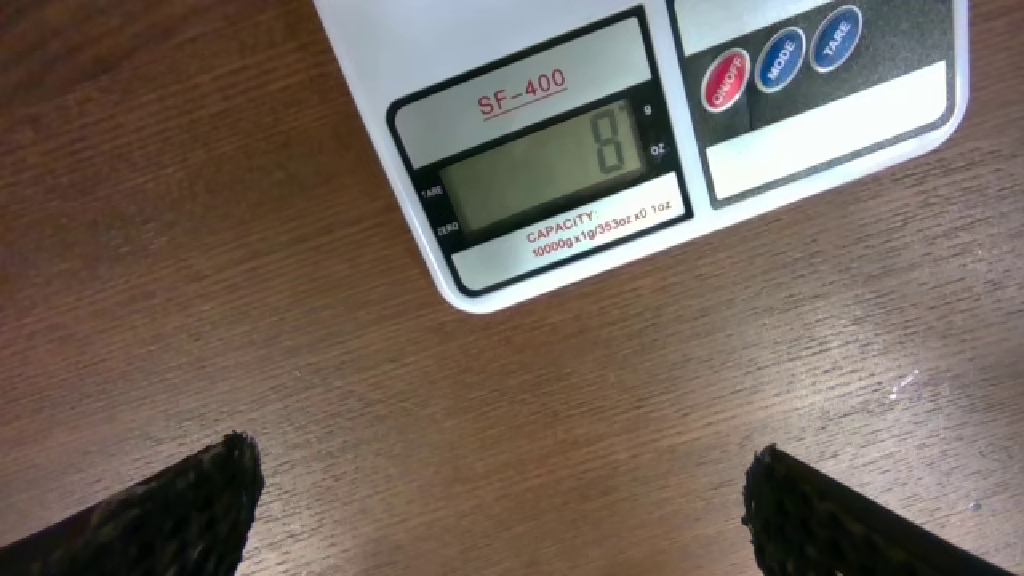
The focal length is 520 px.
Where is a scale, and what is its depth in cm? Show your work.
Location: (596, 127)
Opposite edges: (380, 156), (916, 156)
Apparent size = 916 - 380 = 536 px
Actual size ≈ 14.7 cm
Distance from the camera = focal length · actual size / apparent size = 520 · 14.7 / 536 = 14.3 cm
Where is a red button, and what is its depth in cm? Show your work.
Location: (727, 77)
Opposite edges: (707, 70), (744, 89)
Apparent size = √((744 - 707)² + (89 - 70)²) = 42 px
Actual size ≈ 1.1 cm
Distance from the camera = focal length · actual size / apparent size = 520 · 1.1 / 42 = 13.6 cm
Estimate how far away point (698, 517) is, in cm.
18.5
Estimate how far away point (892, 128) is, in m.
0.140
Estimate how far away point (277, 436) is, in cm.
17.5
